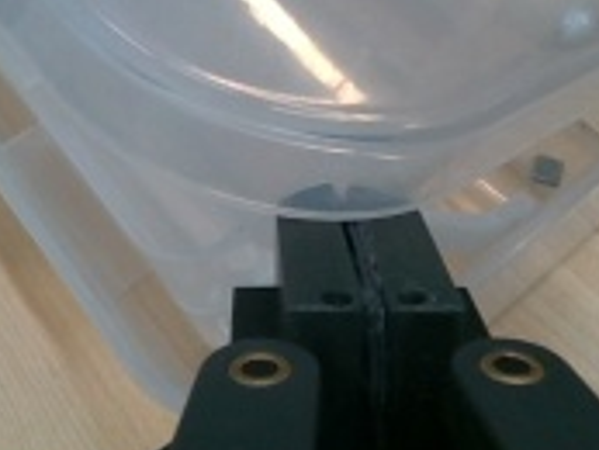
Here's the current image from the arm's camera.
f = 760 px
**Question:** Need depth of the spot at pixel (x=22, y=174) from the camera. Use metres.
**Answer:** about 0.182 m

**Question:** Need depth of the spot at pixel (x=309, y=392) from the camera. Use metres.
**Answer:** about 0.068 m

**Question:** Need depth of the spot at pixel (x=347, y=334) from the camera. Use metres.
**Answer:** about 0.080 m

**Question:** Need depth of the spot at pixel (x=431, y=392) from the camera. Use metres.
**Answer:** about 0.079 m

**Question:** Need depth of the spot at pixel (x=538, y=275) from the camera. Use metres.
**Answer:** about 0.263 m

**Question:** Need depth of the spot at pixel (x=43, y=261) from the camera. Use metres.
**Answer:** about 0.282 m

